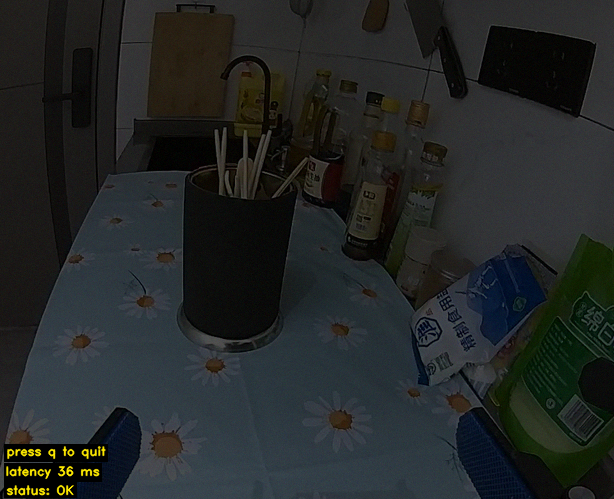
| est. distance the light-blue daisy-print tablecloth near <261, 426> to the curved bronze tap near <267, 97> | 1.040 metres. |
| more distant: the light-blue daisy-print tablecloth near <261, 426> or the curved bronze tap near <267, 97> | The curved bronze tap. |
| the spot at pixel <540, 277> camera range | 0.356 metres. |
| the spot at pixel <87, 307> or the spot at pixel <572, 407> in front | The spot at pixel <572, 407>. |
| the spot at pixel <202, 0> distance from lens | 1.073 metres. |
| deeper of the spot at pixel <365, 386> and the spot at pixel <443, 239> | The spot at pixel <443, 239>. |
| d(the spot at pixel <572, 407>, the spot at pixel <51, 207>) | 1.579 metres. |
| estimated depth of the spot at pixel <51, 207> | 1.260 metres. |
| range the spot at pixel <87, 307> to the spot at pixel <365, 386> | 0.328 metres. |
